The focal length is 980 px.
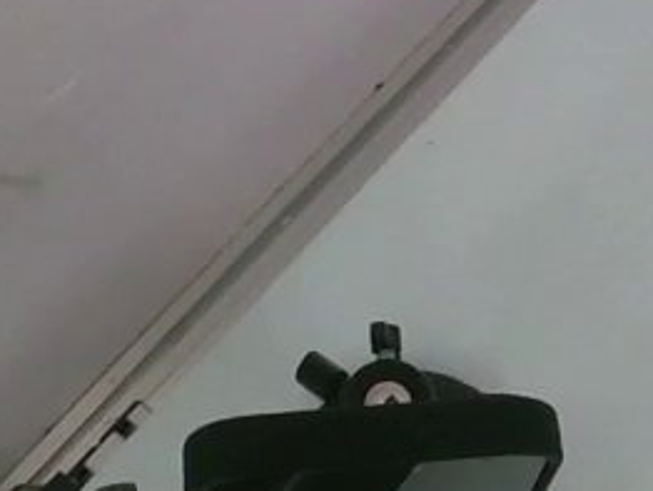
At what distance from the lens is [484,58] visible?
1.743ft

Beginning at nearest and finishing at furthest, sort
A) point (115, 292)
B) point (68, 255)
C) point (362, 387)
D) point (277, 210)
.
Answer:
1. point (362, 387)
2. point (68, 255)
3. point (115, 292)
4. point (277, 210)

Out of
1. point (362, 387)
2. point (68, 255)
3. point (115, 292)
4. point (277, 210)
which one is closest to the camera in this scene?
point (362, 387)

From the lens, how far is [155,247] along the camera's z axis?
0.50 m

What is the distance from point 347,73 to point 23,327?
0.21 meters

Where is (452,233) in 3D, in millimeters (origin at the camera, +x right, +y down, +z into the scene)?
(64, -6, 491)

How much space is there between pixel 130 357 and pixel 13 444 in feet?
0.24

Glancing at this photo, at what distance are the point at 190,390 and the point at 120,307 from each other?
64 mm

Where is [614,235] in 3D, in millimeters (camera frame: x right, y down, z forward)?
(144, -5, 480)

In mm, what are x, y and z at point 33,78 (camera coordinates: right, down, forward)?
(-105, -59, 377)

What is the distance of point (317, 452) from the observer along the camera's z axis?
7.29 inches

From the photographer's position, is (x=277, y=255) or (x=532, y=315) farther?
(x=277, y=255)

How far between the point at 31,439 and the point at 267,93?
215 mm

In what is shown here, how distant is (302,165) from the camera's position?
1.811 feet

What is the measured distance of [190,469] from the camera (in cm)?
18.7

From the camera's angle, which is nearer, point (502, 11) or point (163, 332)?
point (163, 332)

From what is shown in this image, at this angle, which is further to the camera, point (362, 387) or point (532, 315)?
point (532, 315)

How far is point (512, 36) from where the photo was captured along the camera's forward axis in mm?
536

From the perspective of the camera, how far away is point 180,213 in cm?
50.3

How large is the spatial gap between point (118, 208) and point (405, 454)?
11.97 inches

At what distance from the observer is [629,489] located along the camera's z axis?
0.43 metres

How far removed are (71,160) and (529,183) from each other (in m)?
0.22

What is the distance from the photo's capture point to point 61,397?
0.51 meters
